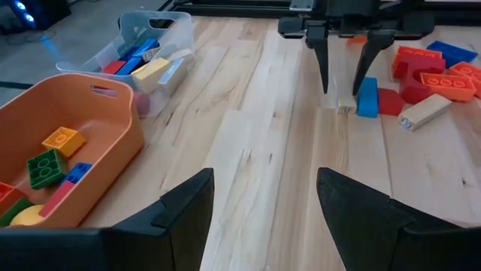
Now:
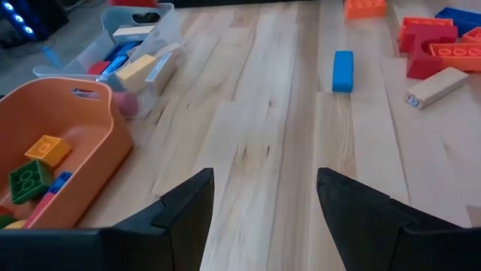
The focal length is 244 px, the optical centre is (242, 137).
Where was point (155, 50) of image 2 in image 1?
[168, 54]
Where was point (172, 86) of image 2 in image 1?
[182, 90]
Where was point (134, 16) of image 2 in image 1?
[150, 20]
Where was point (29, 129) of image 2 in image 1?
[47, 120]
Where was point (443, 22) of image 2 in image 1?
[433, 54]
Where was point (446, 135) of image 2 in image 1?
[429, 156]
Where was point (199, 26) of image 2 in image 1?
[210, 35]
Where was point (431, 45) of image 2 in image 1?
[422, 74]
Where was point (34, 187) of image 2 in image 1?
[51, 175]
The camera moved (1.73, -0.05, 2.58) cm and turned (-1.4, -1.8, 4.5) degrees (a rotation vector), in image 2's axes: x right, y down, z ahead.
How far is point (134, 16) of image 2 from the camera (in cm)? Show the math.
Same point in image 1: (150, 20)
Lens distortion: small
Without the rotation = (150, 20) rotated by (1.4, 1.8, -4.5) degrees = (149, 21)
Shift in x = 149 - 134 = 15 px
Pixels from centre = 149 - 242 = -93 px
Depth = (focal length * move right - pixels from centre * move ahead) / shift = (244 * 1.73 - (-93) * 2.58) / 15 = (422.12 - (-239.94)) / 15 = 662.06 / 15 = 44.1 cm
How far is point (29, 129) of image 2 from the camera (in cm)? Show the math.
Same point in image 1: (47, 120)
Lens distortion: small
Without the rotation = (47, 120) rotated by (1.4, 1.8, -4.5) degrees = (58, 129)
Shift in x = 58 - 29 = 29 px
Pixels from centre = 58 - 242 = -184 px
Depth = (focal length * move right - pixels from centre * move ahead) / shift = (244 * 1.73 - (-184) * 2.58) / 29 = (422.12 - (-474.72)) / 29 = 896.84 / 29 = 30.9 cm
